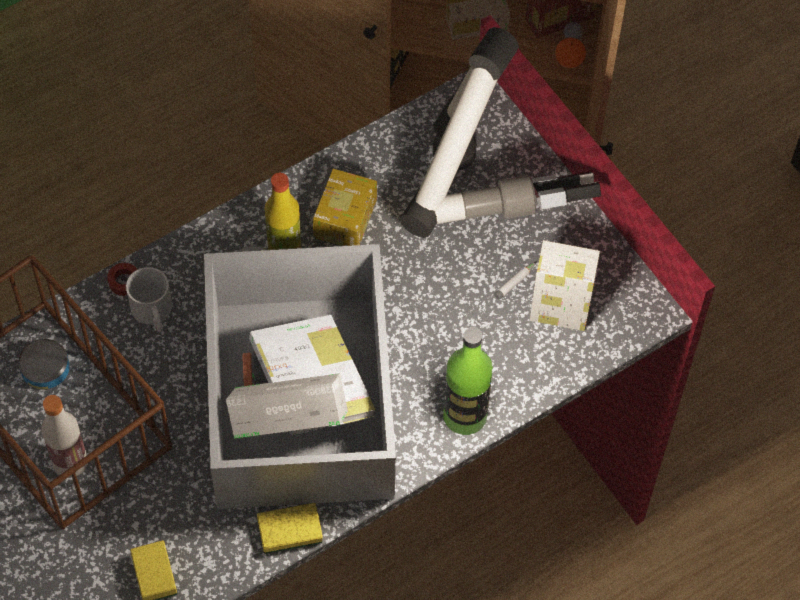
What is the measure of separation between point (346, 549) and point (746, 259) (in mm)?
1168

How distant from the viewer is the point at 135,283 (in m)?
3.68

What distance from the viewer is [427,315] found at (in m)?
3.71

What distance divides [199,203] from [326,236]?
119.1cm

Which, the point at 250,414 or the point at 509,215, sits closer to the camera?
the point at 250,414

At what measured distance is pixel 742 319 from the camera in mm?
4770

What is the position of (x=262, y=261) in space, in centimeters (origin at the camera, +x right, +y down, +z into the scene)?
(-23.5, -6.6, 357.8)

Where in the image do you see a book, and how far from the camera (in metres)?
(312, 359), 3.544 metres

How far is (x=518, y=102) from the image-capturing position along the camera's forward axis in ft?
12.81

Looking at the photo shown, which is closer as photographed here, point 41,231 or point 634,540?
point 634,540

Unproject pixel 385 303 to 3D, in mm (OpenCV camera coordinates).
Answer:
(-26, 6, 3719)

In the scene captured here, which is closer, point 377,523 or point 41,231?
point 377,523

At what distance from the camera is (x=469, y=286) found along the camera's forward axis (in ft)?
12.26

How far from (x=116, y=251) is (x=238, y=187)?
0.33 m

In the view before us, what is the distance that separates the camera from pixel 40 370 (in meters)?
3.61

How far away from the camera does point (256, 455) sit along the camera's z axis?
3.57m

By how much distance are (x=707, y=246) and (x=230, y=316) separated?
5.085 ft

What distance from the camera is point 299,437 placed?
358.9 centimetres
